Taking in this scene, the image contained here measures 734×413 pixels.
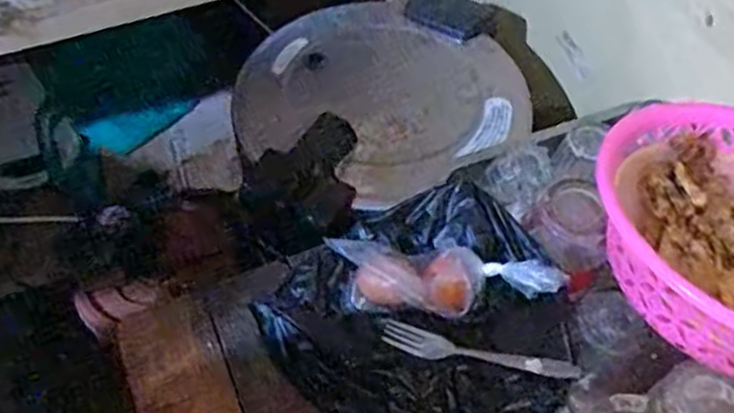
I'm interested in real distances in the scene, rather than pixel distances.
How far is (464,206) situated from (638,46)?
374 millimetres

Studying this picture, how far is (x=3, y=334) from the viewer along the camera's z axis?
1.431 meters

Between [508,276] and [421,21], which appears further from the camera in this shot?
[421,21]

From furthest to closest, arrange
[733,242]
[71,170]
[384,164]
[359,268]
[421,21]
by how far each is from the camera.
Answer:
1. [71,170]
2. [421,21]
3. [384,164]
4. [359,268]
5. [733,242]

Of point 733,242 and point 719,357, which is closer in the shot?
point 719,357

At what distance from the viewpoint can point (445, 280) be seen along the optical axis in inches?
24.10

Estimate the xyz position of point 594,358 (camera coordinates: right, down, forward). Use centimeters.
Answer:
(19.3, 12.8, 62.0)

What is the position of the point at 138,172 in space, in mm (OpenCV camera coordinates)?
(-479, -72, 1538)

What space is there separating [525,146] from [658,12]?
29.7 cm

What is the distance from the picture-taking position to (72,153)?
1519 mm

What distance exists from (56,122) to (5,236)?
0.261 meters

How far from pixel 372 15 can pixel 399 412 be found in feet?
1.889

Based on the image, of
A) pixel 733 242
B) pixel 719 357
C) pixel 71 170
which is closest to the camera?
pixel 719 357

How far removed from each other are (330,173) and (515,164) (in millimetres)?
241

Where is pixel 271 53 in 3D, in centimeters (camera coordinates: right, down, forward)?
(-12.5, -20.0, 96.2)

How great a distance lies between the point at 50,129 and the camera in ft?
4.924

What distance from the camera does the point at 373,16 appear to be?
99.7 cm

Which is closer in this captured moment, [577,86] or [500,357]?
[500,357]

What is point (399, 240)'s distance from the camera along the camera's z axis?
2.265 ft

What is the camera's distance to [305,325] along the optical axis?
64.4 centimetres

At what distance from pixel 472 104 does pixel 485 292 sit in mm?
330

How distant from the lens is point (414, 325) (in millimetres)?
641

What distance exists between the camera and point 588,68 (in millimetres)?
993
